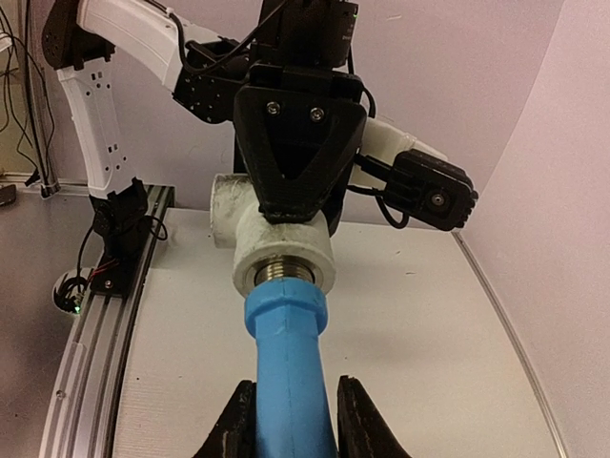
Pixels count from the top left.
[request] Does the spot at pixel (178,19) fall at a range of less than 100 mm from the camera? Reply YES or NO.
[reply] NO.
[request] Who is nearer to the camera, the spot at pixel (306,201) or the spot at pixel (213,107)?
[reply] The spot at pixel (306,201).
[request] which one closer to camera, the spot at pixel (160,65) or the spot at pixel (248,265)?
[reply] The spot at pixel (248,265).
[request] whats closer to the camera the spot at pixel (91,183) or the spot at pixel (545,213)
[reply] The spot at pixel (91,183).
